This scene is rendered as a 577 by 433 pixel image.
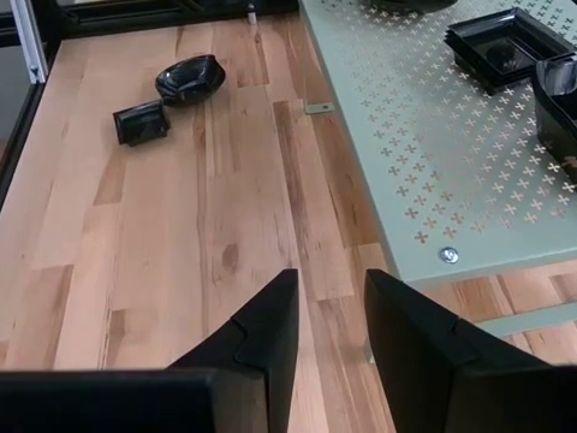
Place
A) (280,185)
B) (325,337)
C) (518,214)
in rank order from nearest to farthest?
(518,214)
(325,337)
(280,185)

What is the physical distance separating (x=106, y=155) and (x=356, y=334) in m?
0.358

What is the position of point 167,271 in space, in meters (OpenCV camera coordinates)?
(-0.116, 0.053, 0.377)

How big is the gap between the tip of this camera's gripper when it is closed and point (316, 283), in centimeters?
25.5

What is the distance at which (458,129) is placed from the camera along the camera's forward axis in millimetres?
252

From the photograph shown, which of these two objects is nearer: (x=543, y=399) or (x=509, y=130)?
(x=543, y=399)

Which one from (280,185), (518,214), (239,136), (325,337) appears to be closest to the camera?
(518,214)

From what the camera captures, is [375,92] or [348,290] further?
[348,290]

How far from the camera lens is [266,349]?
62mm

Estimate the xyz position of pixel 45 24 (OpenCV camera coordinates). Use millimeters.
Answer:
(-373, -294, 599)

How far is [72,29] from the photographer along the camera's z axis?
24.65 inches

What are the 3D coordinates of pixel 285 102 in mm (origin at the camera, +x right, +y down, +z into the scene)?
(-4, -149, 510)

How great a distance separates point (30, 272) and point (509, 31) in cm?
47.1

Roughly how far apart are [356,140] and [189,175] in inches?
9.88

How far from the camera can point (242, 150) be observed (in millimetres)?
464

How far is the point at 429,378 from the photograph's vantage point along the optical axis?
6.4 cm

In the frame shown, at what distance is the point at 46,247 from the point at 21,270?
30mm

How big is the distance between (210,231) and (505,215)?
10.85 inches

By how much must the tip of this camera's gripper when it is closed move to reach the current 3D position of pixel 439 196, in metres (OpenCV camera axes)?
(0.074, -0.030, 0.113)

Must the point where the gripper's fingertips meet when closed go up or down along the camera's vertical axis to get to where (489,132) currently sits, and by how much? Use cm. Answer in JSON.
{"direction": "up", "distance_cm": 7.3}

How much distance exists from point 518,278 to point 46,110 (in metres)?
0.602

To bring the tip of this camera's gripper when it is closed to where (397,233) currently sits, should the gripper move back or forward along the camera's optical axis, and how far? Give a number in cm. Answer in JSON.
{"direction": "forward", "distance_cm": 10.0}

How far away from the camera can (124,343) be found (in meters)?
0.338

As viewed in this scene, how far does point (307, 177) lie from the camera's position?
43.5cm

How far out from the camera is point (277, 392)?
0.067 m

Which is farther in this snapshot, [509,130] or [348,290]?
[348,290]

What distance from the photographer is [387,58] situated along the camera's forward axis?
0.981 ft
